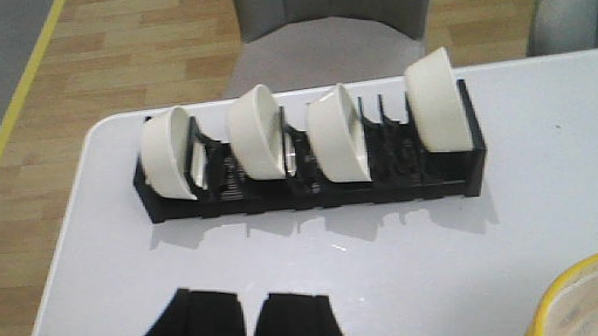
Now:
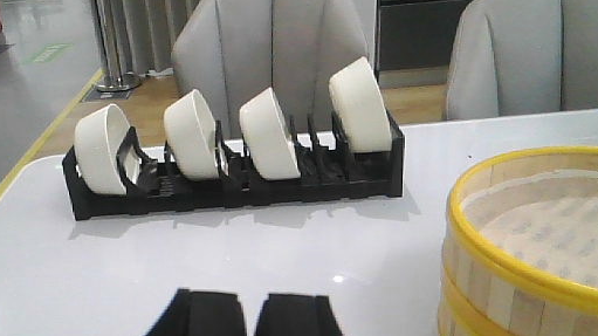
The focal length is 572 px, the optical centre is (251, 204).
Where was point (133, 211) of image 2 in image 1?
[205, 213]
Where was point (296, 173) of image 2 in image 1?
[366, 177]
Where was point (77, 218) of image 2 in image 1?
[153, 220]
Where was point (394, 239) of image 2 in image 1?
[468, 261]
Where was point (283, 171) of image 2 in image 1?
[352, 174]
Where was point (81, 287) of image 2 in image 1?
hidden
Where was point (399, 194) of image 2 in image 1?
[477, 194]
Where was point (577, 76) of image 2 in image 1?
out of view
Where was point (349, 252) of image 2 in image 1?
[421, 278]
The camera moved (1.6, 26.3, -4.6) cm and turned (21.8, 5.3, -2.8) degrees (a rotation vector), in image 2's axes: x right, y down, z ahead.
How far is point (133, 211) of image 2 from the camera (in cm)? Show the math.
In image 1: (205, 213)
Lens distortion: small
Without the rotation = (205, 213) rotated by (-21.8, -5.3, 2.8) degrees = (138, 441)
Disparity in y = 441 - 211 = 230 px
Pixels from centre = 441 - 204 = 237 px
Depth = (focal length * move down - pixels from centre * move ahead) / disparity = (572 * 26.3 - 237 * (-4.6)) / 230 = (15043.6 - (-1090.2)) / 230 = 16133.8 / 230 = 70.1 cm
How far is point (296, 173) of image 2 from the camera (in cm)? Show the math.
In image 1: (366, 177)
Lens distortion: small
Without the rotation = (366, 177) rotated by (-21.8, -5.3, 2.8) degrees = (312, 406)
Disparity in y = 406 - 173 = 233 px
Pixels from centre = 406 - 204 = 202 px
Depth = (focal length * move down - pixels from centre * move ahead) / disparity = (572 * 26.3 - 202 * (-4.6)) / 233 = (15043.6 - (-929.2)) / 233 = 15972.8 / 233 = 68.6 cm
